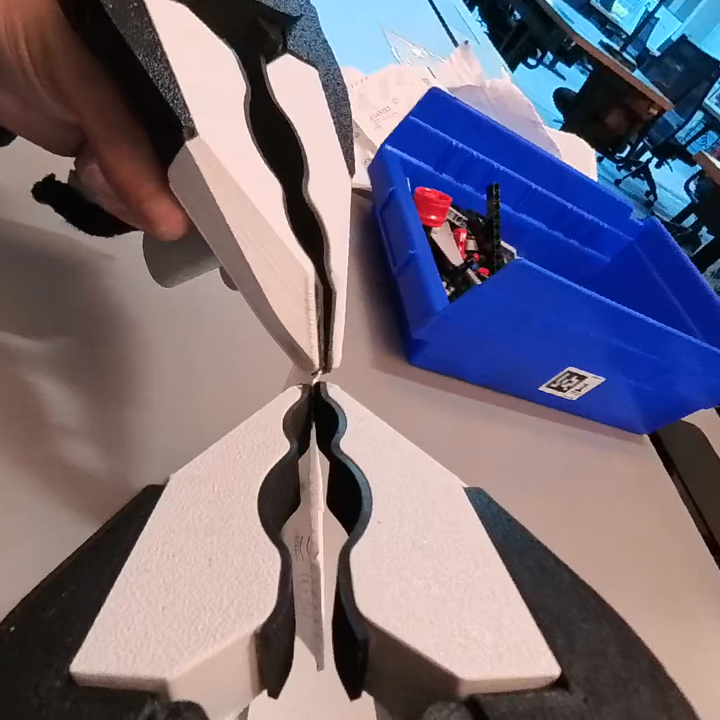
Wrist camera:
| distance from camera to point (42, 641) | 2.3 inches |
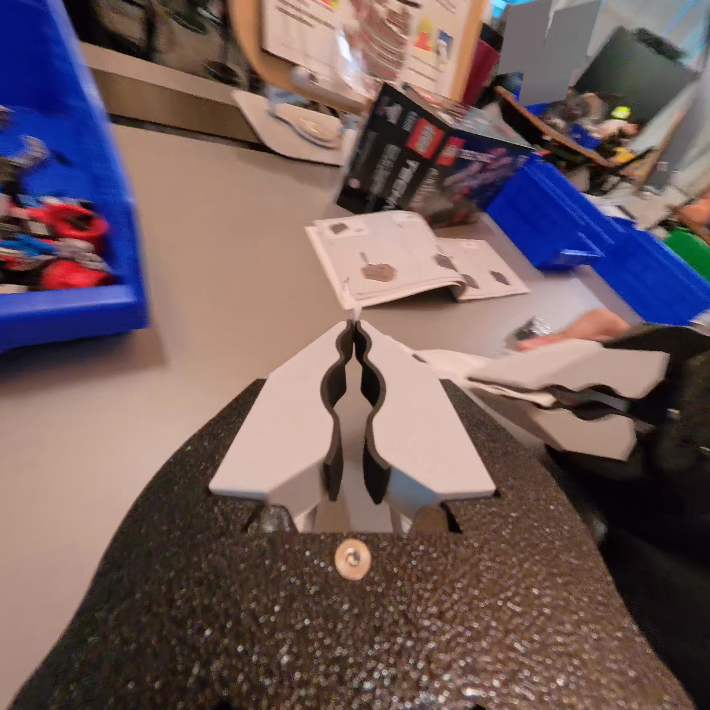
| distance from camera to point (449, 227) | 22.0 inches |
